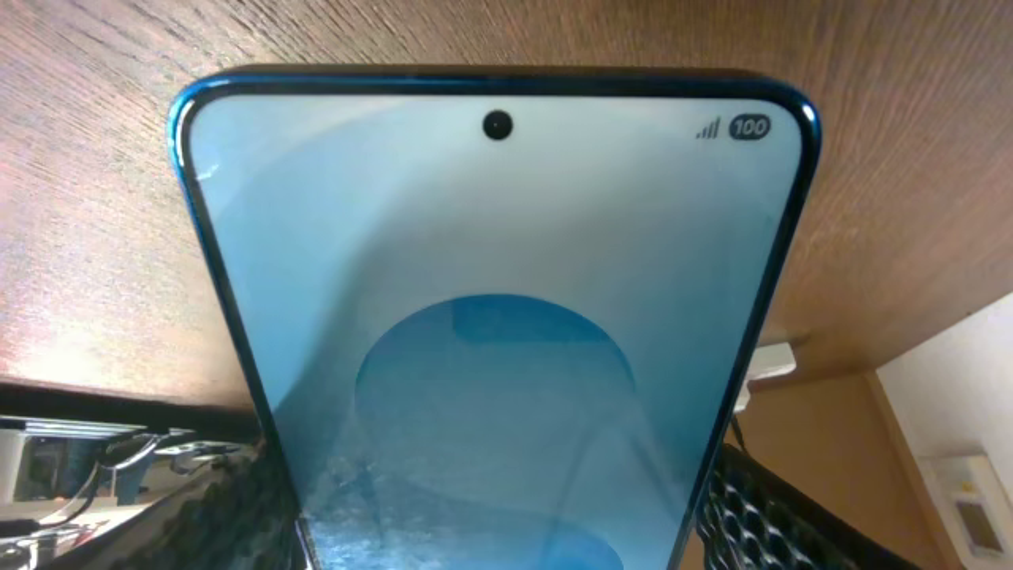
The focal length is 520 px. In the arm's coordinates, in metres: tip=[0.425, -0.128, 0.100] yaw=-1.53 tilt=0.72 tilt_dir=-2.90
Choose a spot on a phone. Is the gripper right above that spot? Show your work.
Phone: at (497, 235)
Going straight down, the gripper lands at: (502, 467)
Offset right in the picture ~ 0.004 m
Offset up in the picture ~ 0.042 m
Picture right, in the arm's axes = (cos(yaw), sin(yaw)) = (cos(-1.53), sin(-1.53)) = (0.041, -0.999)
Picture up, in the arm's axes = (-sin(yaw), cos(yaw)) = (0.999, 0.041)
Move = offset right * picture right + offset up * picture up = 0.004 * (0.041, -0.999) + 0.042 * (0.999, 0.041) = (0.042, -0.002) m
Target = tip + move = (0.425, -0.128) + (0.042, -0.002) = (0.467, -0.130) m
Length of the move = sqrt(0.042**2 + (-0.002)**2) = 0.042 m
Lined up (within 0.02 m)? 0.042 >= 0.02, so no
